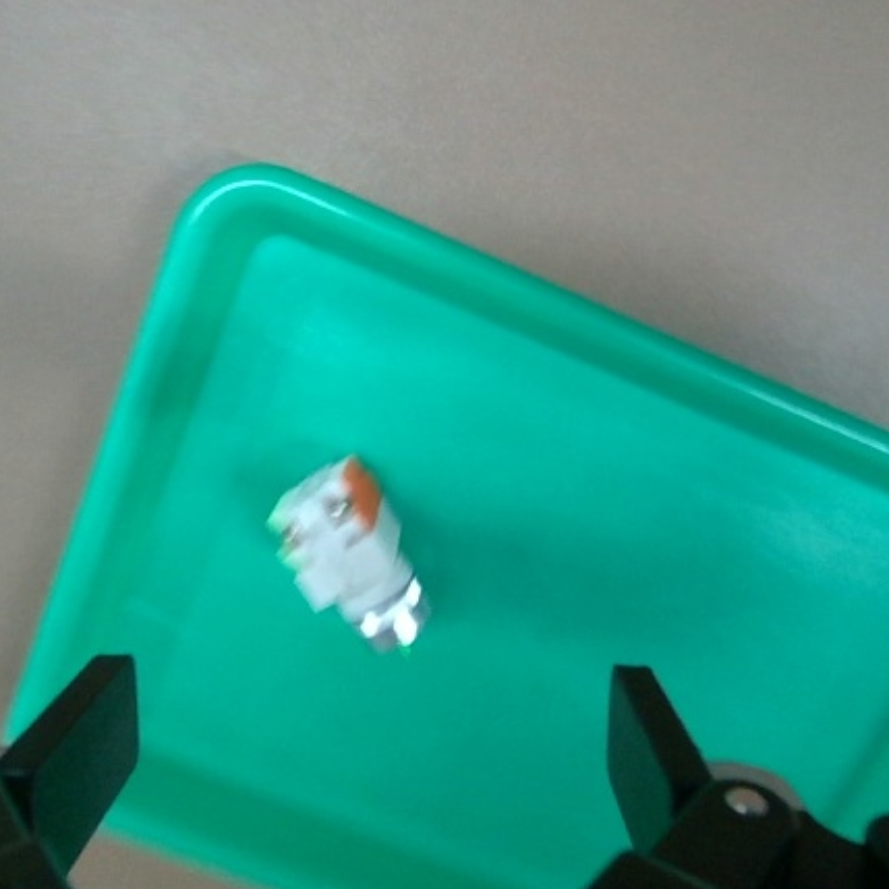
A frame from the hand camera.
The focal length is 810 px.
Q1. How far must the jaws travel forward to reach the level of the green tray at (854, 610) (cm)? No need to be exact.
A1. 14

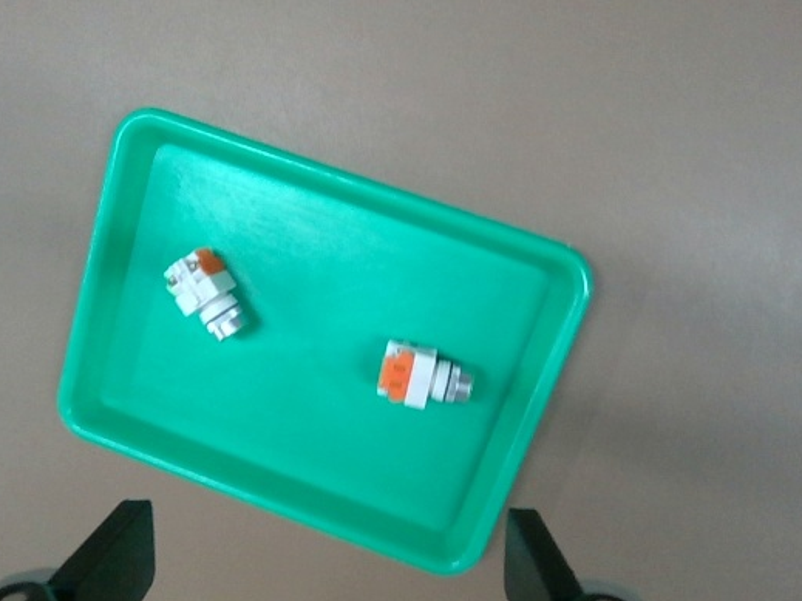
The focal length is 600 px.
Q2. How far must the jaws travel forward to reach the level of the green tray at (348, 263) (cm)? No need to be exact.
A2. 27

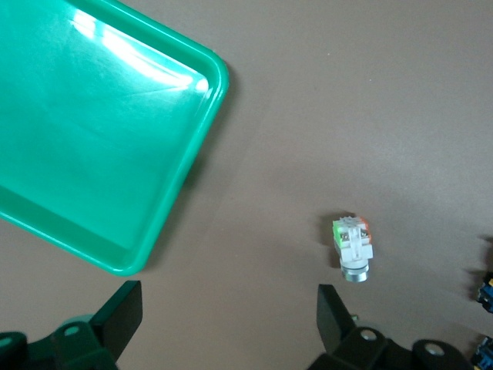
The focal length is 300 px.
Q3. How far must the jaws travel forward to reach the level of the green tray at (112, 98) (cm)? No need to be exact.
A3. 15

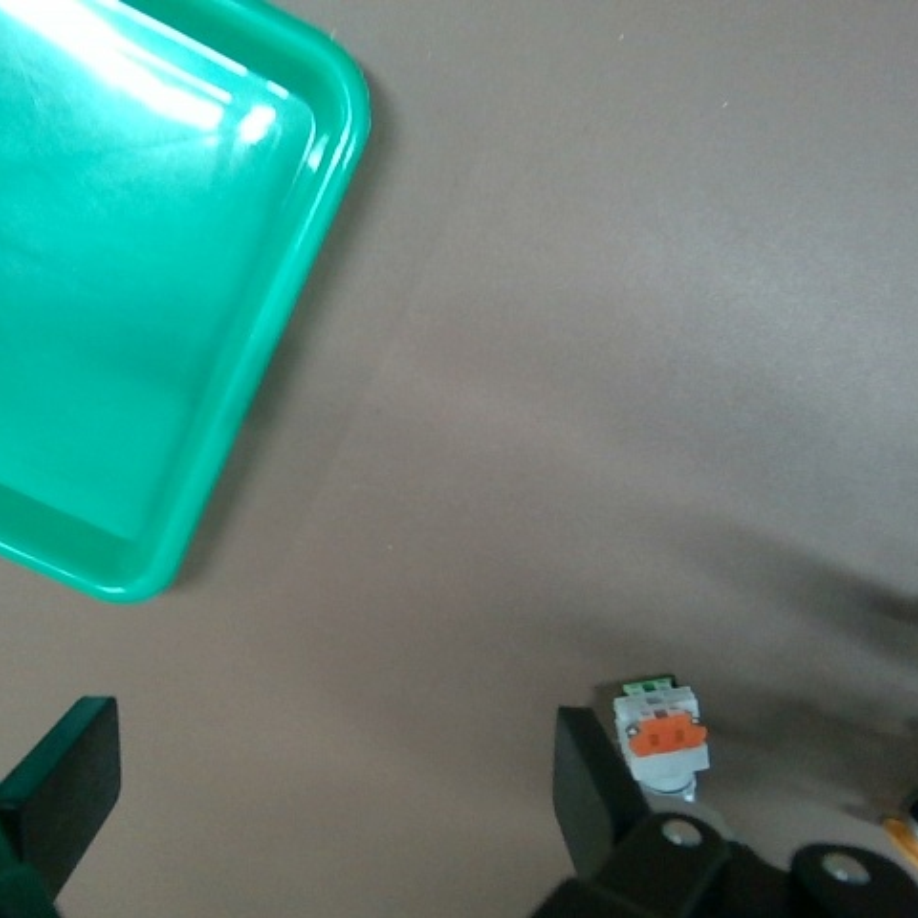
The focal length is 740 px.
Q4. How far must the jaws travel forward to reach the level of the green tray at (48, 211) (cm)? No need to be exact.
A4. 16

